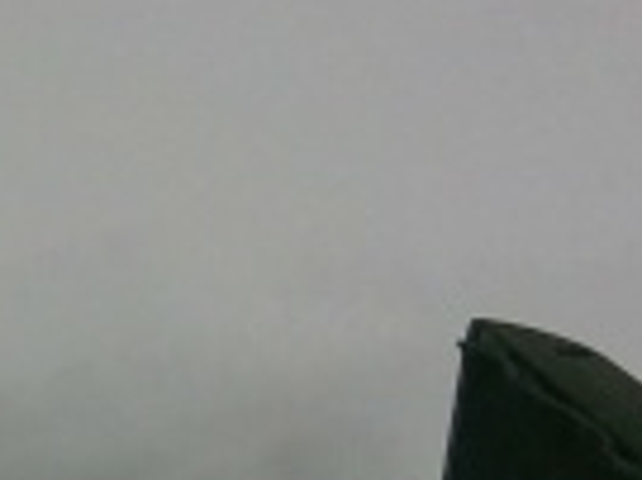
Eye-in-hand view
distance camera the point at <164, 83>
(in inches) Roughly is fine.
approximately 8 inches
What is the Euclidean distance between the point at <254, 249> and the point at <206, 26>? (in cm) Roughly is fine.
approximately 6 centimetres
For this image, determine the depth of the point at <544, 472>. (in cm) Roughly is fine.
approximately 9 centimetres
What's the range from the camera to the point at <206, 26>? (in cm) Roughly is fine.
approximately 21 centimetres
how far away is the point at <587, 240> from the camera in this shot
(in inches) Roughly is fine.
approximately 8 inches
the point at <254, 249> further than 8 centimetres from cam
yes
